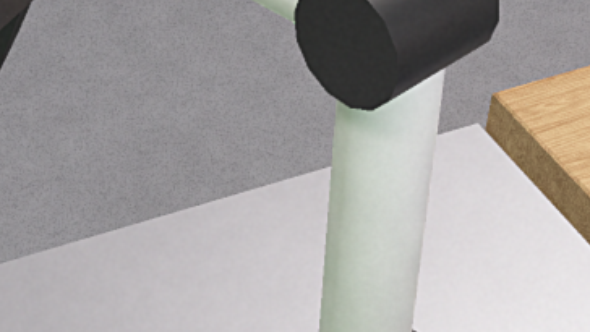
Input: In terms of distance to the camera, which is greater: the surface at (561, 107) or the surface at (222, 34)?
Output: the surface at (222, 34)
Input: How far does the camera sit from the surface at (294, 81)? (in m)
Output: 2.89 m
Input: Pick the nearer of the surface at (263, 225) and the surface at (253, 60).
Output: the surface at (263, 225)
